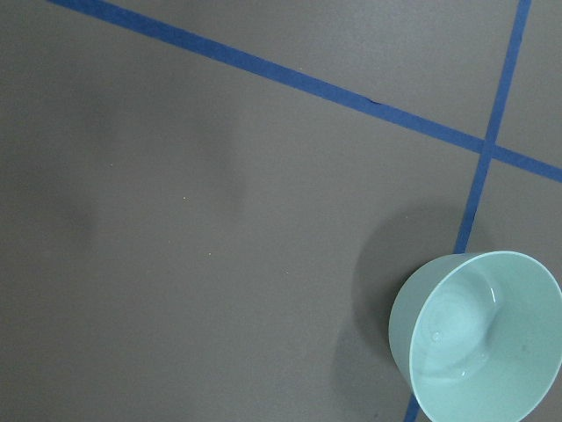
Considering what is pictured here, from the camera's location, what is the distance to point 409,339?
9.55 inches

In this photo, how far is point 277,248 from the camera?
0.26 meters

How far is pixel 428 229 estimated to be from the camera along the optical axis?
0.29 meters

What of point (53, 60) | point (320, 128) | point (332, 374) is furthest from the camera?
point (332, 374)

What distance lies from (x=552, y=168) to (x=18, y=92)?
0.36 m

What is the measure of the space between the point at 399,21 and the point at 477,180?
0.404ft

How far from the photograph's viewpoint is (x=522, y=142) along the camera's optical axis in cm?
30.0

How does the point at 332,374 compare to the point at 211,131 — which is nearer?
the point at 211,131

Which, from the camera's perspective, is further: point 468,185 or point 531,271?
point 468,185

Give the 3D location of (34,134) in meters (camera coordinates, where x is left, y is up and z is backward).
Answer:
(0.134, 0.043, -0.221)

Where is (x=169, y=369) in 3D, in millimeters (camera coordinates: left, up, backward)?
(69, -97, -253)

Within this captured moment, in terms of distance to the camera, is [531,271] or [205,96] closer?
[205,96]

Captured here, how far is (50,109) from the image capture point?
0.22m

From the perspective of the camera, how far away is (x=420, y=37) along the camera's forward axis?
0.887 ft

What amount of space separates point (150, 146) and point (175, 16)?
7.5 cm

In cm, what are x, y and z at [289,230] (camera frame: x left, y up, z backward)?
(-0.5, -1.2, -26.3)

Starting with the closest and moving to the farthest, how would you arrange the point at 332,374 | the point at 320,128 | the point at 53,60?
the point at 53,60 < the point at 320,128 < the point at 332,374

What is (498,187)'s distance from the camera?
29.8 centimetres

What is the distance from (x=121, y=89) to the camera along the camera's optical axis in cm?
22.9

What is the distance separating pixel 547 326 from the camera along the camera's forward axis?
0.918 ft

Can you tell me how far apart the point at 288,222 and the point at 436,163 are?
0.11 m

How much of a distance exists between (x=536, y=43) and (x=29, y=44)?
33.0cm

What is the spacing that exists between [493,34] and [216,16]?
19.2cm
